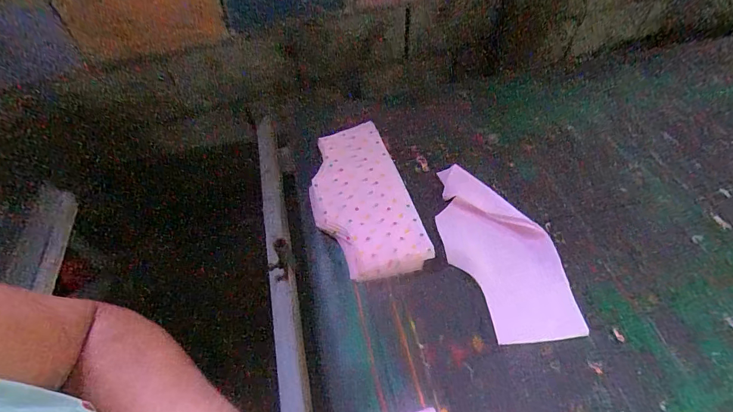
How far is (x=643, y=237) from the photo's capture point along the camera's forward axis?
1.941ft

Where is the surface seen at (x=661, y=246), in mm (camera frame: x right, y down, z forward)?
(450, 62, 585)

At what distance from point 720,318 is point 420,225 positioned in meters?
0.422

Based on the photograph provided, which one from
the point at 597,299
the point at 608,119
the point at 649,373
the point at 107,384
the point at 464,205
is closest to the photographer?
the point at 107,384

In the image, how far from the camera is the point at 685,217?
0.613 metres

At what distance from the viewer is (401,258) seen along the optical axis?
1.805 feet

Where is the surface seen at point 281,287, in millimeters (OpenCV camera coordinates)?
(-128, 123, 577)

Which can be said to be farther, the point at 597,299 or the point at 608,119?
the point at 608,119

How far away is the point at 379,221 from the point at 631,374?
1.233 ft

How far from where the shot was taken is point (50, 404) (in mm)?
248

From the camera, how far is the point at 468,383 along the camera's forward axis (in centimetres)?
47.5

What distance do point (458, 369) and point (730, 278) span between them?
1.425 ft

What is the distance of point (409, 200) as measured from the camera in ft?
2.005

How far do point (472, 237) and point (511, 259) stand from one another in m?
0.063

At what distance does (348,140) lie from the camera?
0.707 m

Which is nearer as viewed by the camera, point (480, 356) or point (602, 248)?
point (480, 356)

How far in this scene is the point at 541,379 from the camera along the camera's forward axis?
47.2 centimetres

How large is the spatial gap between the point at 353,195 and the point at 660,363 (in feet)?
1.534

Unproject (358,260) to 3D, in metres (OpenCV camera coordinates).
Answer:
(-0.012, 0.079, 0.559)

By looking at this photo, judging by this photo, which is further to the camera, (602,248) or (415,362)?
(602,248)

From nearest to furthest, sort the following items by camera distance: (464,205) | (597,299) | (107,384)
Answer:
1. (107,384)
2. (597,299)
3. (464,205)

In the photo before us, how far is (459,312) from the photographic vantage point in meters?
0.526

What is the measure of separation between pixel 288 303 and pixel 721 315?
60.4 cm
